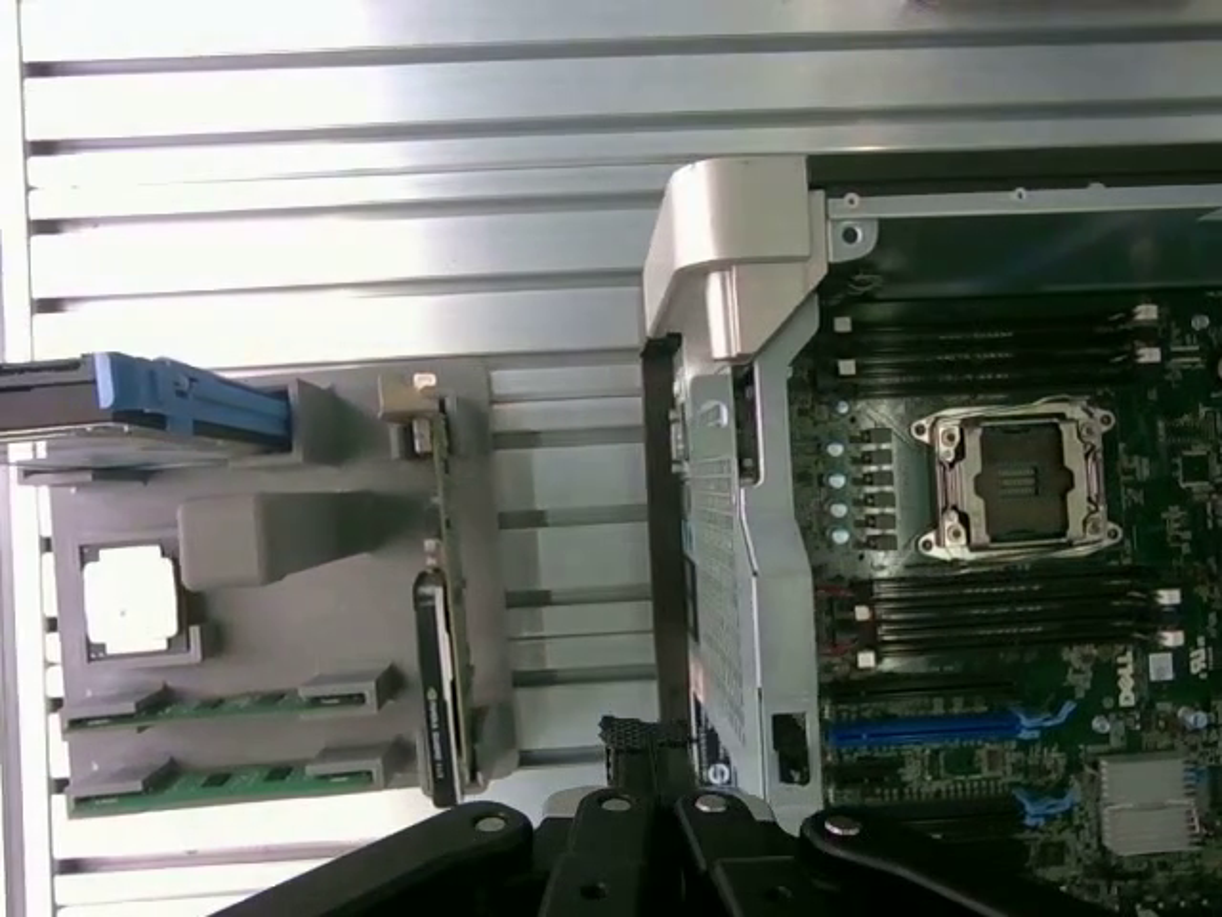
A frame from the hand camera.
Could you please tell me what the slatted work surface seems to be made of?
The slatted surface seems to be made of shiny, silver-coloured metal, perhaps aluminium.

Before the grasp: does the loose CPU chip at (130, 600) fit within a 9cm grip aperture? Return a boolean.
true

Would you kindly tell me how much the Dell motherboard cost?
I'm sorry, but the photo doesn't show what the motherboard cost, so I can't tell.

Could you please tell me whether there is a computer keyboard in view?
No, there is no computer keyboard in view.

